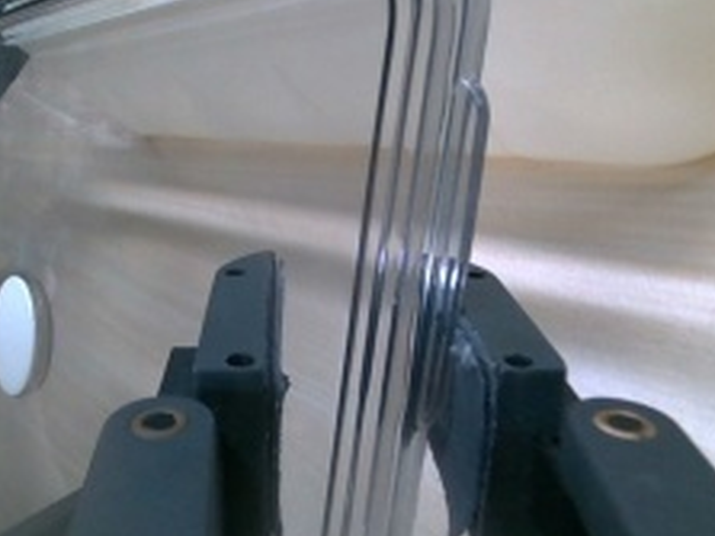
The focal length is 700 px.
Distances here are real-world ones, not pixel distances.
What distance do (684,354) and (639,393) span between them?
0.011m

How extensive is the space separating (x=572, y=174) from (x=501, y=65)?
0.041m

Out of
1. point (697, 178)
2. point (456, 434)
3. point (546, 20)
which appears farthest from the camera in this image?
point (697, 178)

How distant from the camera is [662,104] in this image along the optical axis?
147 millimetres

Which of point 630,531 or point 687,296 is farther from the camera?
point 687,296

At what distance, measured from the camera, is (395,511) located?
0.335 feet

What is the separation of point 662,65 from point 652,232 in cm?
3.8

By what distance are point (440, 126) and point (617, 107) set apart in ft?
0.236

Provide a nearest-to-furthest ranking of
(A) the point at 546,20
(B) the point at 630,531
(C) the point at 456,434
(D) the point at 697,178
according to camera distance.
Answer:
1. (B) the point at 630,531
2. (C) the point at 456,434
3. (A) the point at 546,20
4. (D) the point at 697,178

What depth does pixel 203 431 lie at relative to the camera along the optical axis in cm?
6.8

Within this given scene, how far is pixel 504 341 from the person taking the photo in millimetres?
82

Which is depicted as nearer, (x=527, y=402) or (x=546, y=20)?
(x=527, y=402)

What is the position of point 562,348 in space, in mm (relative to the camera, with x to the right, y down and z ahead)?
(44, 18, 158)

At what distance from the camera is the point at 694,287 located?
14.9cm

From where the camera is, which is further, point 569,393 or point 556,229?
point 556,229

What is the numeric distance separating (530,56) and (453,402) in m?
0.086

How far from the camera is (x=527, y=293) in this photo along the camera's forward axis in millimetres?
170

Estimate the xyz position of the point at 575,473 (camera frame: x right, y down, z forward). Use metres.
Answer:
(0.021, 0.020, 0.071)

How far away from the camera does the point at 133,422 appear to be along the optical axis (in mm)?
69

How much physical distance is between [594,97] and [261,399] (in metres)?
0.108

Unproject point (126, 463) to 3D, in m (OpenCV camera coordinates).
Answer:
(-0.021, 0.018, 0.062)

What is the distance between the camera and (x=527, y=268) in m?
0.173

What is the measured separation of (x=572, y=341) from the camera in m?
0.157
